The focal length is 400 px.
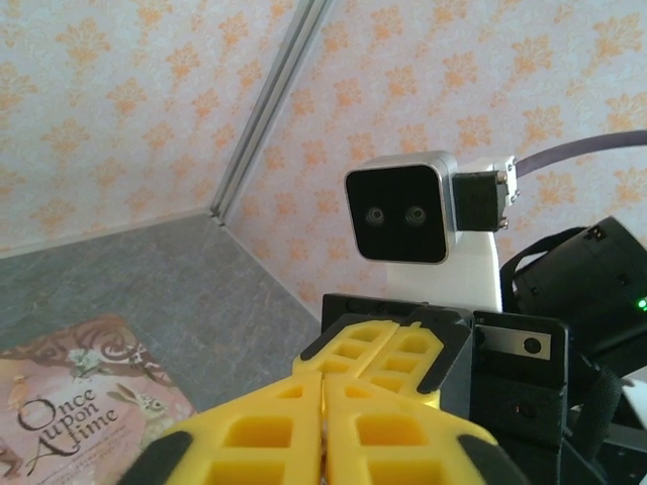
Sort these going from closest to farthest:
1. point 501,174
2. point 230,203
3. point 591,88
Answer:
point 501,174 < point 591,88 < point 230,203

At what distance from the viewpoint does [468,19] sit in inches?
22.43

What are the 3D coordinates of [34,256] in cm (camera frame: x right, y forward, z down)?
(-39.0, 54.1, 1.7)

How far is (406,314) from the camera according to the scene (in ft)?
0.550

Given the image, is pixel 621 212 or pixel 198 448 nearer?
pixel 198 448

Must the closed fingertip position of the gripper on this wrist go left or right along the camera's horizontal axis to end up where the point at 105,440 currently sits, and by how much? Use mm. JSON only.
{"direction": "left", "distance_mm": 185}

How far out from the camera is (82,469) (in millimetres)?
317

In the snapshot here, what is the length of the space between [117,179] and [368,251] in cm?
56.8

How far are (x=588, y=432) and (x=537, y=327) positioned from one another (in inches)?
3.62

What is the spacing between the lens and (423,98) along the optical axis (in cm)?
62.7

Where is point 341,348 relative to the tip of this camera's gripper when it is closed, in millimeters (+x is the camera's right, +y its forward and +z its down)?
(7, 48, 3)

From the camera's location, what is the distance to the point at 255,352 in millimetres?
604

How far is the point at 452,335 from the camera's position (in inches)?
5.33

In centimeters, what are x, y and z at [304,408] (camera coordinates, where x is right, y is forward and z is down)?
(-0.3, 7.2, 3.0)

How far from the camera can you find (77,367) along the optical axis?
0.374 meters

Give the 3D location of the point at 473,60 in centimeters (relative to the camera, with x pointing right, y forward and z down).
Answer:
(22.7, 57.8, -26.9)

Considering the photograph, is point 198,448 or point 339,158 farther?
point 339,158

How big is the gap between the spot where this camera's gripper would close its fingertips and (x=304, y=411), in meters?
0.023

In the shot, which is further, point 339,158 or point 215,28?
point 339,158

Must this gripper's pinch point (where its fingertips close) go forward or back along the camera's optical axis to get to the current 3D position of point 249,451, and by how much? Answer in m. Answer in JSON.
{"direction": "back", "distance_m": 0.034}

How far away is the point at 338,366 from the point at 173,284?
550 mm

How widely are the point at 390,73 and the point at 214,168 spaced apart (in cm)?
38.0

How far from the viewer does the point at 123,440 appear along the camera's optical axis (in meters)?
0.346

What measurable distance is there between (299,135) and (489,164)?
62.5 cm

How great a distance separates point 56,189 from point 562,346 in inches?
24.24

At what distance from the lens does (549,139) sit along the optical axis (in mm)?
555

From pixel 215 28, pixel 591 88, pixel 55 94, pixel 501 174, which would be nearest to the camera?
pixel 501 174
